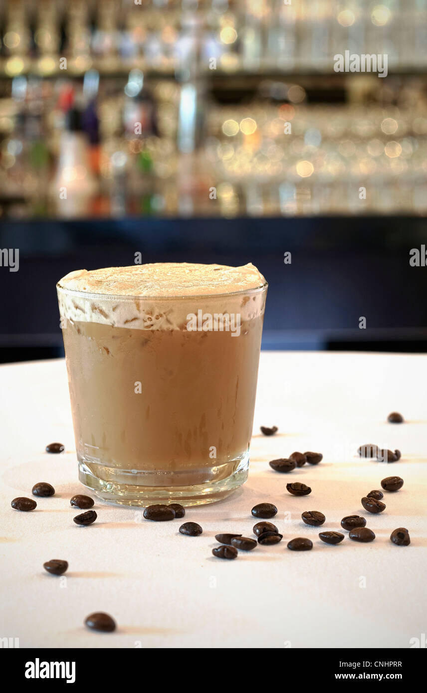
The iced coffee drink measures 7.6 centimetres across.
The length of the glass rim is about 8.4 centimetres.
The longest visible dimension of the glass base is 6.7 centimetres.
The maximum extent of the foamy top layer seen at x=159, y=294 is roughly 8.2 centimetres.
